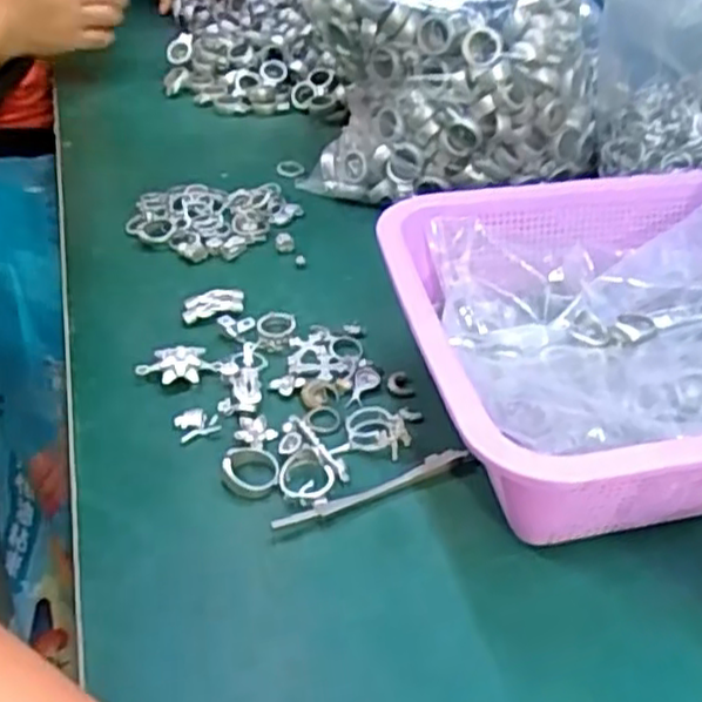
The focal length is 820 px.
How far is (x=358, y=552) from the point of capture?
0.371m

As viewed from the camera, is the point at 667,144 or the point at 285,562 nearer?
the point at 285,562

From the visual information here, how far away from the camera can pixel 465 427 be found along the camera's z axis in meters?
0.323

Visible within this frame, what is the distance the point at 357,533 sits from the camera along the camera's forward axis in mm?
378

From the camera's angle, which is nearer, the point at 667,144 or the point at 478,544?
the point at 478,544

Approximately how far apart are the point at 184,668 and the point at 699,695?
0.197 metres

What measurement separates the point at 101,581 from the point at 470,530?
6.42 inches

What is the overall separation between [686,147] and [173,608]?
1.436 feet

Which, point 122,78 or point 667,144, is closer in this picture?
point 667,144

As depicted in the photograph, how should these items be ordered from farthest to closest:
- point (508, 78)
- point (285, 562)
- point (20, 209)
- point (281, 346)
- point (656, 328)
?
point (20, 209) → point (508, 78) → point (281, 346) → point (656, 328) → point (285, 562)

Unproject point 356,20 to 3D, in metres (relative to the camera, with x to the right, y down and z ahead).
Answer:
(0.004, -0.233, 0.570)

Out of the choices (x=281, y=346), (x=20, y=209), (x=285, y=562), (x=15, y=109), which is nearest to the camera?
(x=285, y=562)

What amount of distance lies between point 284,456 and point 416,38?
1.023 ft

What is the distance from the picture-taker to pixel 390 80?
0.578 metres

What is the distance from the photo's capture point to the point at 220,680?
0.321 m

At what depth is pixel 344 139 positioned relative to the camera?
25.15 inches

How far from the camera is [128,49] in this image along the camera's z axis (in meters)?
0.819

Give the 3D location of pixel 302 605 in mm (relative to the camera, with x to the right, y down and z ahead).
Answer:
(-20, 105, 349)

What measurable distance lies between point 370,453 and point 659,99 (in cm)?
34.7

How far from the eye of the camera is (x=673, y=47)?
58.3 cm

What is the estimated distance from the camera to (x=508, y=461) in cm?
30.5

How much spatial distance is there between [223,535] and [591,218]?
27.8cm

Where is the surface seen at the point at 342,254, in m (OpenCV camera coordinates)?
(-0.006, -0.067, 0.566)
